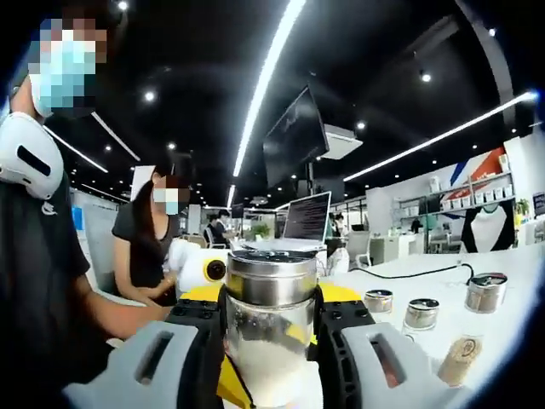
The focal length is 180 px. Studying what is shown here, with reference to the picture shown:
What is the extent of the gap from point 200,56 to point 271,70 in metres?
1.062

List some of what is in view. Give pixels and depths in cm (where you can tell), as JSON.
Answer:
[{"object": "table", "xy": [512, 342]}, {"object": "seated person", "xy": [149, 243], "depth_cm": 52.2}]

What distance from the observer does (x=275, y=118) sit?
3.025 metres

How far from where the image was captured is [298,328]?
8.5 centimetres

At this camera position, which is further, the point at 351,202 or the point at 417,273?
the point at 351,202

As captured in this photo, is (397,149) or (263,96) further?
(397,149)

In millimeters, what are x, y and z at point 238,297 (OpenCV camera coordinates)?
(-18, 51, 88)

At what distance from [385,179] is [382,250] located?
3.094 metres

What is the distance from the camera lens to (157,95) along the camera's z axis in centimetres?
216.4

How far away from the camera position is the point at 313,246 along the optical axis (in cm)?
70.6

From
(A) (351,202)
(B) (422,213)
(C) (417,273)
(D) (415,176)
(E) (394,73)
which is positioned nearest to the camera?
(C) (417,273)

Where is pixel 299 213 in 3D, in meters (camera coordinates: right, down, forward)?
(0.153, 0.048, 0.942)

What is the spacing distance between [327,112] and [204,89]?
206.6 cm

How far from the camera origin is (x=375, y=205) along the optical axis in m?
5.054

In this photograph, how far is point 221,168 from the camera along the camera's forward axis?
16.586ft

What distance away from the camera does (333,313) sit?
69mm

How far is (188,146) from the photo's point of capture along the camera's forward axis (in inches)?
153.03

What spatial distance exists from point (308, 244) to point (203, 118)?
3.183 metres
